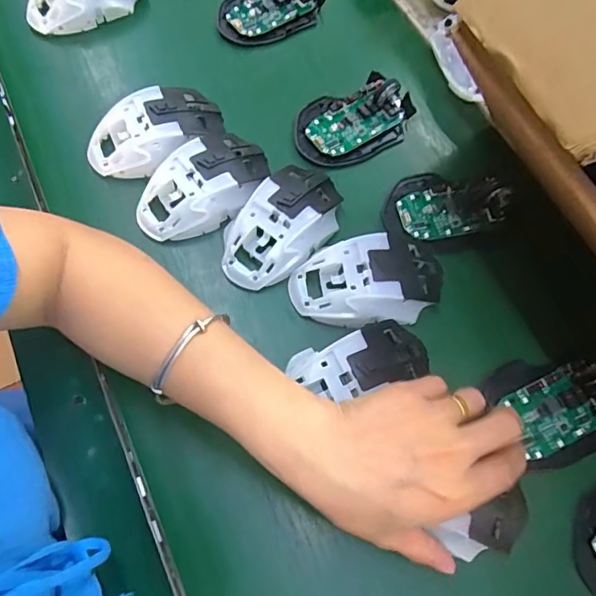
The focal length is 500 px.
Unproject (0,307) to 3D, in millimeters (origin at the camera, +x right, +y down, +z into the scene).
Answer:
(-152, 5, 249)

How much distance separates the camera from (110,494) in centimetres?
33.3

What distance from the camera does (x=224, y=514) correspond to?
0.34 meters

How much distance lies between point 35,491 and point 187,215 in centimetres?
21.3

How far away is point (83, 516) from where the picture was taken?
12.91 inches

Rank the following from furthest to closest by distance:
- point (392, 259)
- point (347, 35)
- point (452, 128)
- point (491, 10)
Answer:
point (347, 35) → point (452, 128) → point (392, 259) → point (491, 10)

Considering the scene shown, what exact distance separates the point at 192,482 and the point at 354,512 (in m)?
0.12

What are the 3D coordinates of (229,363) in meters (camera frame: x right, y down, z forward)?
(-0.039, 0.037, 0.284)

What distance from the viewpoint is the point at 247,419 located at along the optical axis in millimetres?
272

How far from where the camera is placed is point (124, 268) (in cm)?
30.3

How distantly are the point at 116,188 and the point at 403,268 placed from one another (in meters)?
0.27

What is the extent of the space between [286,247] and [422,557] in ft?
0.71

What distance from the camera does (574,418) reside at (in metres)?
0.37

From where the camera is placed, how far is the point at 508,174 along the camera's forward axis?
453mm

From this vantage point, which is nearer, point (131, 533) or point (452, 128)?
point (131, 533)

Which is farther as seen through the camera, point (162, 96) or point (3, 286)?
point (162, 96)

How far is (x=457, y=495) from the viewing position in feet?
0.91

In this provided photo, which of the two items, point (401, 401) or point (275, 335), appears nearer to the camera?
point (401, 401)

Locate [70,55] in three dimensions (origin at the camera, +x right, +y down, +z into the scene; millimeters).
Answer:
(-216, -230, 453)

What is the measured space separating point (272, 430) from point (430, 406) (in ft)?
0.31

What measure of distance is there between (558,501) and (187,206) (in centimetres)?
33.4

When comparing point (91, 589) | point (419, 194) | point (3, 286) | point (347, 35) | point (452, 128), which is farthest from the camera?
point (347, 35)

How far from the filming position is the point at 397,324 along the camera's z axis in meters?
0.37
